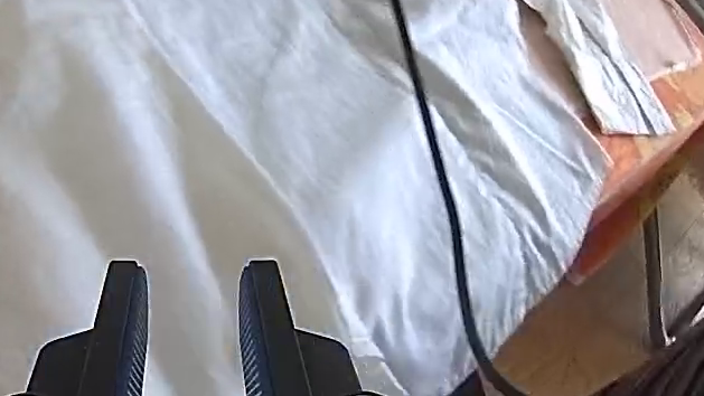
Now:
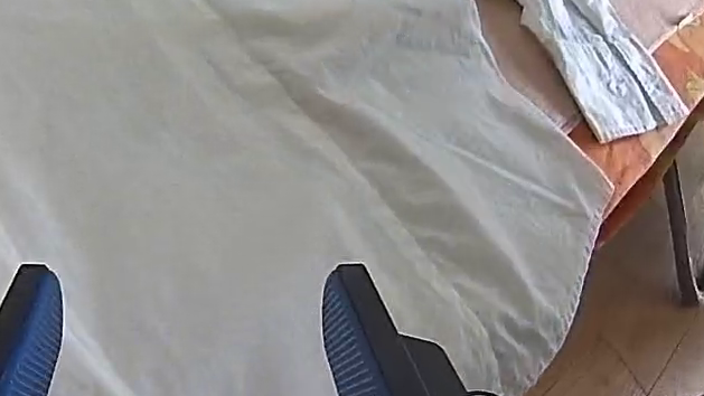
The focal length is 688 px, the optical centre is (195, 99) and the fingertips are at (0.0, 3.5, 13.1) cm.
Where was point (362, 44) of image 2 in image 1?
[433, 16]
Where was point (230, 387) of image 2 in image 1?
[350, 218]
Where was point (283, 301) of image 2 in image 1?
[384, 172]
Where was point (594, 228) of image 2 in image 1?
[595, 190]
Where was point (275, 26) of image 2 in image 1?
out of view
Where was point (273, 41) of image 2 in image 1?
[369, 3]
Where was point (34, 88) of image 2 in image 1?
[196, 0]
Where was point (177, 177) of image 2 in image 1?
[304, 79]
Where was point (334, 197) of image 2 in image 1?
[413, 114]
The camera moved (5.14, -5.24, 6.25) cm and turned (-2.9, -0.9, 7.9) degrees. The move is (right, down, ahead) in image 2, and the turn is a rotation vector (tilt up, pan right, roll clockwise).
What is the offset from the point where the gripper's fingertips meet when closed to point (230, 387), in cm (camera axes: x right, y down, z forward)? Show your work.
Match in image 1: (350, 218)
Lens distortion: large, but it mostly cancels out here
Corrected for the turn = (350, 218) rotated by (2.9, 0.9, -7.9) degrees = (373, 160)
Disparity in y = 160 − 387 = -227 px
Pixels from centre = 160 − 99 = 61 px
Depth = (focal length × move down − pixels from centre × move ahead) ÷ disparity = (688 × (-5.24) − 61 × 6.25) ÷ (-227) = (-3605.12 − 381.25) ÷ (-227) = -3986.37 ÷ (-227) = 17.6 cm
Right of the camera ≈ 1.0 cm
Down from the camera ≈ 7.9 cm
From the fingertips = (right, down, depth) − fingertips = (1.0, 7.9, 17.6) − (0.0, 3.5, 13.1) = (1.0, 4.4, 4.5) cm
Between the fingers? no
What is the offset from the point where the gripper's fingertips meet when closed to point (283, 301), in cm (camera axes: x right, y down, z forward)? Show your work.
Match in image 1: (384, 172)
Lens distortion: small
Corrected for the turn = (384, 172) rotated by (2.9, 0.9, -7.9) degrees = (401, 110)
Disparity in y = 110 − 301 = -191 px
Pixels from centre = 110 − 99 = 11 px
Depth = (focal length × move down − pixels from centre × move ahead) ÷ disparity = (688 × (-5.24) − 11 × 6.25) ÷ (-191) = (-3605.12 − 68.75) ÷ (-191) = -3673.87 ÷ (-191) = 19.2 cm
Right of the camera ≈ 2.6 cm
Down from the camera ≈ 5.9 cm
From the fingertips = (right, down, depth) − fingertips = (2.6, 5.9, 19.2) − (0.0, 3.5, 13.1) = (2.6, 2.4, 6.1) cm
Between the fingers? no
